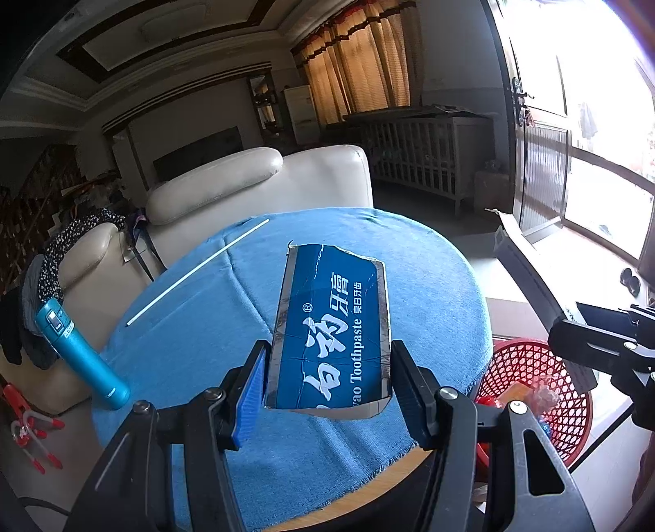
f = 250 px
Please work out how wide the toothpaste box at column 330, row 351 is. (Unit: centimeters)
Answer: 5.3 cm
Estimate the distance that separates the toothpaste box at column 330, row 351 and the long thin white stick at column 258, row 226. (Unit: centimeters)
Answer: 75.4 cm
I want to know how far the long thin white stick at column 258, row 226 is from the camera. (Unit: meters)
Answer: 0.793 m
